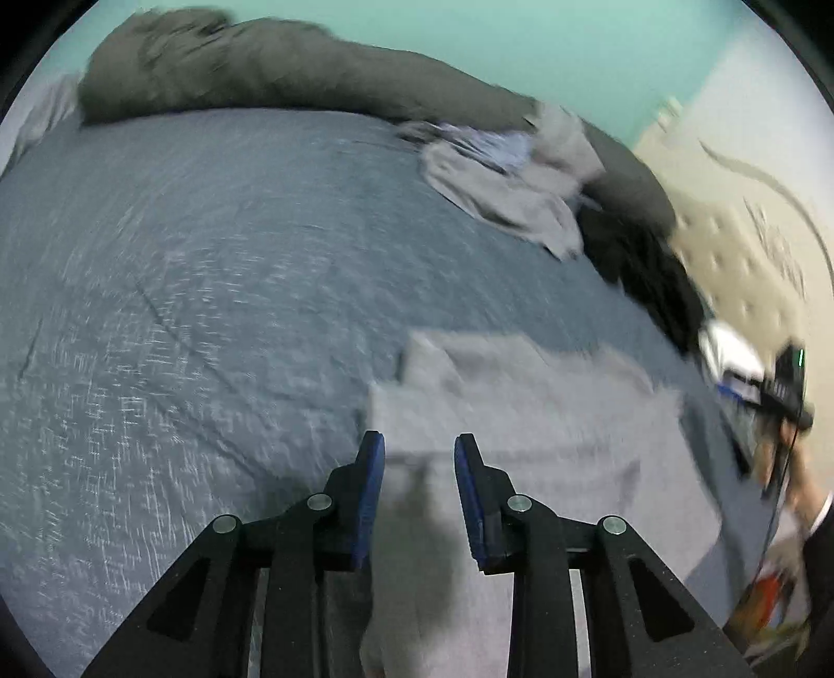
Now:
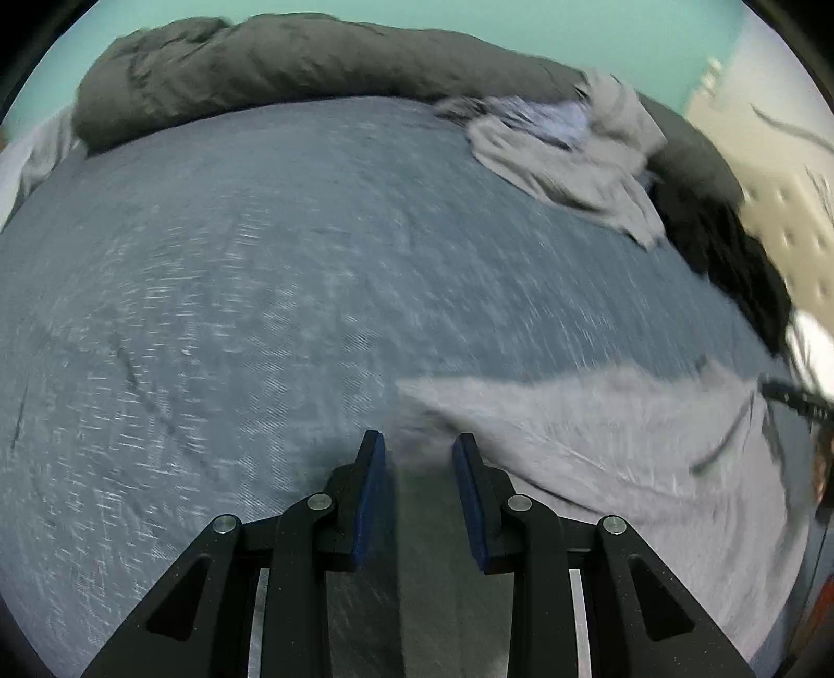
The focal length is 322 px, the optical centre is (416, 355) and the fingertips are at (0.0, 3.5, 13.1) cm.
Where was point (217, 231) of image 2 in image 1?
[222, 215]
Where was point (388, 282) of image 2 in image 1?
[352, 267]
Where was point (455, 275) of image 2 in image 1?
[398, 267]
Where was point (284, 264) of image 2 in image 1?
[276, 246]
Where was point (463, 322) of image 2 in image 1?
[401, 298]
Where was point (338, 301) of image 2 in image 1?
[316, 275]
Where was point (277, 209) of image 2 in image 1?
[269, 203]
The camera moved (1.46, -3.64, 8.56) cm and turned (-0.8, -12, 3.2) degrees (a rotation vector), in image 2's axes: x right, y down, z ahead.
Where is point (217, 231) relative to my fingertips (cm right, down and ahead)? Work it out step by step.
Same point in image 1: (222, 215)
Lens distortion: too large to triangulate
Estimated depth ~ 21.1 cm
Right of the camera ~ -16.3 cm
Down from the camera ~ -10.1 cm
Offset = (right, down, depth) - fingertips = (-16.3, -10.1, 21.1) - (0.0, 3.5, 13.1) = (-16.3, -13.6, 8.0) cm
Would the fingertips close on that exact spot? no
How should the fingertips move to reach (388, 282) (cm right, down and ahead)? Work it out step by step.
Same point in image 1: (352, 267)
Lens distortion: too large to triangulate
Estimated depth ~ 20.8 cm
Right of the camera = (x - centre x) * depth / focal length = (388 - 416) * 20.8 / 322 = -1.8 cm
Down from the camera = (y - centre y) * depth / focal length = (282 - 355) * 20.8 / 322 = -4.7 cm
Offset = (right, down, depth) - fingertips = (-1.8, -4.7, 20.8) - (0.0, 3.5, 13.1) = (-1.8, -8.2, 7.7) cm
Would the fingertips close on that exact spot? no
